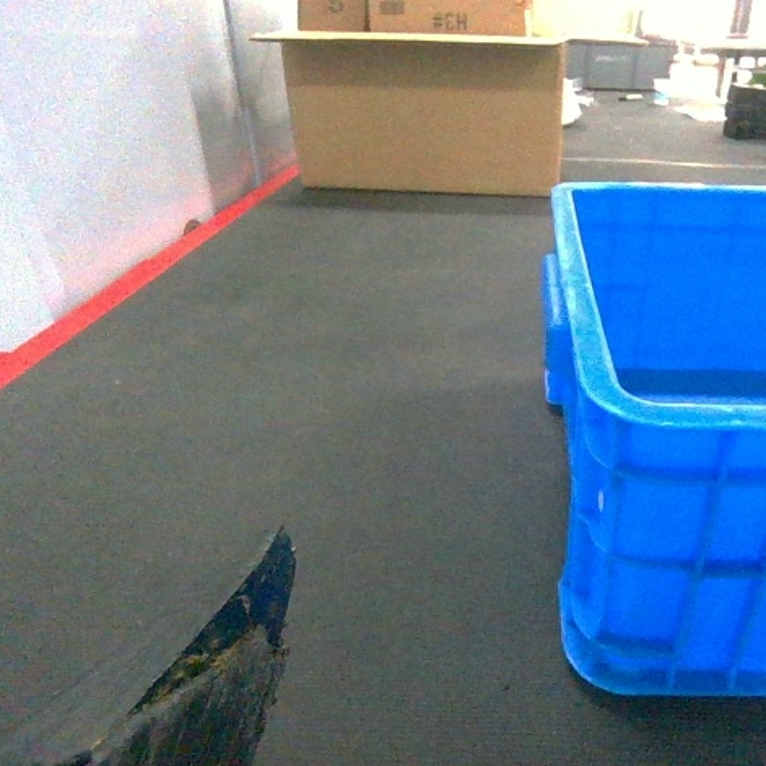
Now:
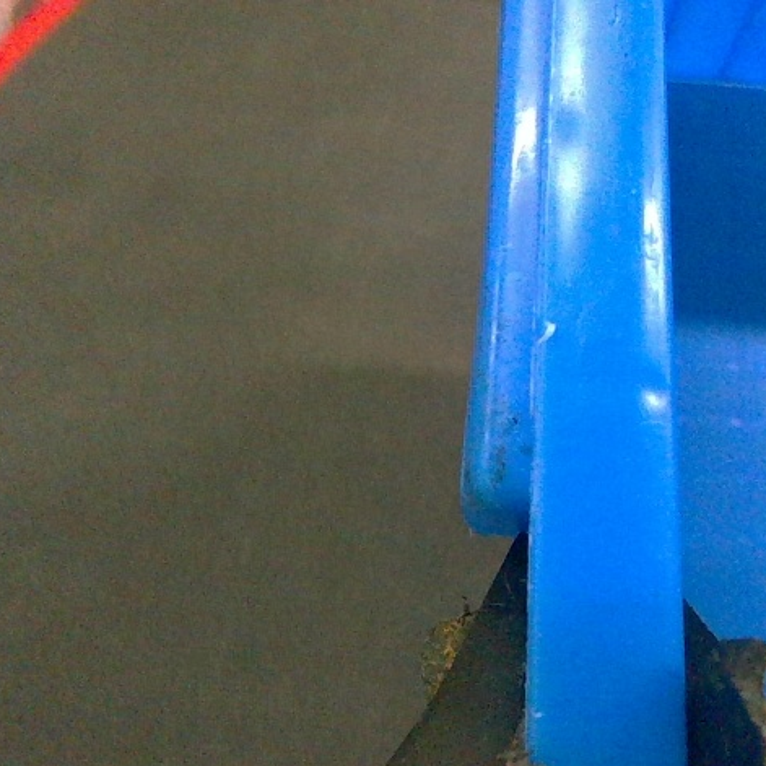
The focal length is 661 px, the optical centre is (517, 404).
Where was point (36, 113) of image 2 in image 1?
[203, 267]
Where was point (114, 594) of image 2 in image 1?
[294, 477]
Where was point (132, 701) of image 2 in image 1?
[315, 525]
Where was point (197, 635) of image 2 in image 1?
[355, 495]
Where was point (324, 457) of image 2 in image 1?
[431, 416]
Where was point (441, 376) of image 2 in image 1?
[507, 380]
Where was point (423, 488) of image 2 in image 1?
[503, 429]
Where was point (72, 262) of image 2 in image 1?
[239, 332]
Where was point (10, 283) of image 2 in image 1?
[198, 342]
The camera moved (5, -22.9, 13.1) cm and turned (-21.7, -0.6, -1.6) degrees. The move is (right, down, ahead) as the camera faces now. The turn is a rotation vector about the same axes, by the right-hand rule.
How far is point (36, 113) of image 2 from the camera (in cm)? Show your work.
Match in image 1: (203, 267)
Lens distortion: small
Corrected for the turn = (203, 267) rotated by (21.7, 0.6, 1.6) degrees = (166, -41)
Shift in y = -41 - 113 = -154 px
Pixels from centre = -41 - 404 = -445 px
Depth = (focal length * move down - pixels from centre * move ahead) / shift = (661 * (-22.9) - (-445) * 13.1) / (-154) = (-15136.9 - (-5829.5)) / (-154) = -9307.4 / (-154) = 60.4 cm
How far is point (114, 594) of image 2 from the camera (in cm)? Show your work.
Match in image 1: (294, 477)
Lens distortion: small
Corrected for the turn = (294, 477) rotated by (21.7, 0.6, 1.6) degrees = (296, 216)
Shift in y = 216 - 594 = -378 px
Pixels from centre = 216 - 404 = -188 px
Depth = (focal length * move down - pixels from centre * move ahead) / shift = (661 * (-22.9) - (-188) * 13.1) / (-378) = (-15136.9 - (-2462.8)) / (-378) = -12674.1 / (-378) = 33.5 cm
